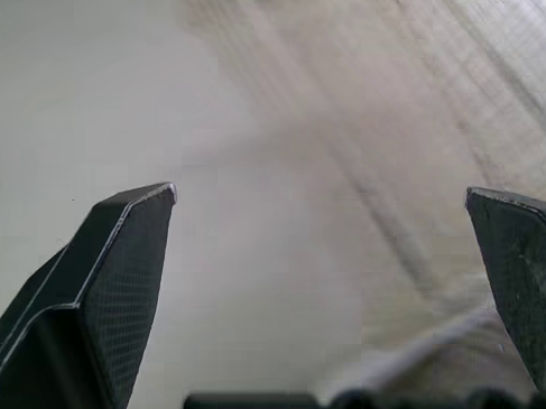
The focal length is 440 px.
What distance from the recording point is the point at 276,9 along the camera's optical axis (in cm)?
33.2

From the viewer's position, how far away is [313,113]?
30.1cm

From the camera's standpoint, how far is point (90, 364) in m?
0.066

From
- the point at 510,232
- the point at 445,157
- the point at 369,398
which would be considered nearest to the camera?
the point at 369,398

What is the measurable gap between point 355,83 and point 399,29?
2.58 inches

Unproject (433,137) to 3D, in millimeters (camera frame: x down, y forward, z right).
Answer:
(-48, 302, 113)

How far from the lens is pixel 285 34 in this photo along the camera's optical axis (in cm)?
32.5

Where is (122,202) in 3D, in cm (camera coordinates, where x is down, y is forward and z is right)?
(-0.1, 8.0, -2.7)

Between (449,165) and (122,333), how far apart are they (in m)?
0.268

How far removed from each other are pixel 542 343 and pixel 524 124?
285 mm

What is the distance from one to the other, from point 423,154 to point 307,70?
10.3cm

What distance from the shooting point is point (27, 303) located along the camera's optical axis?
0.063 m

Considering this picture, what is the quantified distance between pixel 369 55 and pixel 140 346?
0.971 ft

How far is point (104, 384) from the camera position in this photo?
0.228ft

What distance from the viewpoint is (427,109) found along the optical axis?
1.019ft

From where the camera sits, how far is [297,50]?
1.050 ft

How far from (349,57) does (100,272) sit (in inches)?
11.60

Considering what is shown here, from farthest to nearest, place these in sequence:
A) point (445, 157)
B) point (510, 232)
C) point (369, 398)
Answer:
point (445, 157) → point (510, 232) → point (369, 398)

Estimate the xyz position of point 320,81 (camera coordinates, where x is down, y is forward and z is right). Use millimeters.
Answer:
(-90, 312, 34)

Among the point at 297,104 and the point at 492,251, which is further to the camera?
the point at 297,104

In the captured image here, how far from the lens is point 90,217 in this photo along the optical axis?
0.076 metres

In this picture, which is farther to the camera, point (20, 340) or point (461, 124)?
point (461, 124)

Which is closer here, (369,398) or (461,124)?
(369,398)
